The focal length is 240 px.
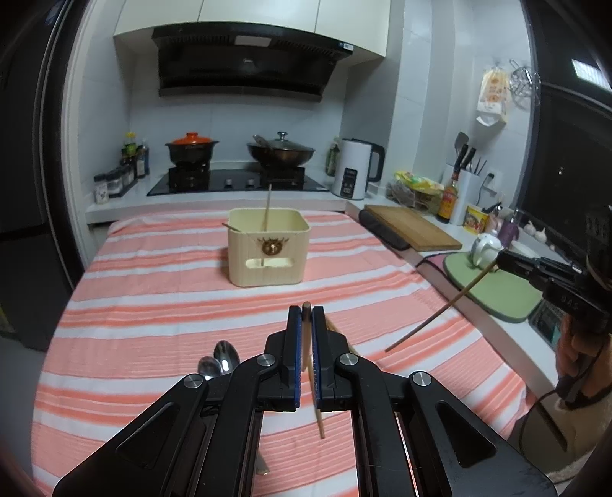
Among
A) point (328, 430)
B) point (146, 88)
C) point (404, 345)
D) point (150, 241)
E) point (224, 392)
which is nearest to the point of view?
point (224, 392)

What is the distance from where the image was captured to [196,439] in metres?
0.05

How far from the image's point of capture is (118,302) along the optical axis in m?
0.35

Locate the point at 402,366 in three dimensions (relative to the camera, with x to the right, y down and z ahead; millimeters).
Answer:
(164, 189, 335)

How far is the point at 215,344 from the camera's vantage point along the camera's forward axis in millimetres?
336

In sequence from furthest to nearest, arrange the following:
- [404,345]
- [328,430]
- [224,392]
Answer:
1. [404,345]
2. [328,430]
3. [224,392]

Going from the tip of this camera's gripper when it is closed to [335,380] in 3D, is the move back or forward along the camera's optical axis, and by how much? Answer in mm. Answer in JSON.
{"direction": "back", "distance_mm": 52}

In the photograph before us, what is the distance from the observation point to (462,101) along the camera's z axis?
2.445 feet

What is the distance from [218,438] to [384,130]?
1.17 m

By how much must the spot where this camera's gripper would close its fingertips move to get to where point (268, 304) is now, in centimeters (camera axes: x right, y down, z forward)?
(-6.5, 6.2, 30.5)

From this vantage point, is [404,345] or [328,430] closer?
[328,430]

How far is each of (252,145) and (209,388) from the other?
104.0 cm

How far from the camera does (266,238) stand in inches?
16.85

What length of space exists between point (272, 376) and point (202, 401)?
1.14 inches

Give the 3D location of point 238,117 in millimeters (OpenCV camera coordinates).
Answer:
(-359, -741, 1110)

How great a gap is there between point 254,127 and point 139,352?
4.046ft

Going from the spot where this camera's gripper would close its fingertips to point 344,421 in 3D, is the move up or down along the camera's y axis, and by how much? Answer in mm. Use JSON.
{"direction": "down", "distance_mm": 187}

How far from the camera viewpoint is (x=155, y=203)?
668 mm

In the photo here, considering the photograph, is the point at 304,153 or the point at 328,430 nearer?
the point at 328,430

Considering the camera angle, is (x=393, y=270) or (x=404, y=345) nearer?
(x=404, y=345)

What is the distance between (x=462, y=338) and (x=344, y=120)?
131.9 cm

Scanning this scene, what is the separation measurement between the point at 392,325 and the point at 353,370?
387 millimetres

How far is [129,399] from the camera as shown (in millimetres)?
210

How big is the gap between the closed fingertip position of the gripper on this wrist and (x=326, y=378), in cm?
5.4

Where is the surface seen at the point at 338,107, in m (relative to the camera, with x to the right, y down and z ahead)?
(0.216, -0.894, 1.242)

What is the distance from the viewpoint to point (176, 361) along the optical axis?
0.29 metres

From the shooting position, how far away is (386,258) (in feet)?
2.08
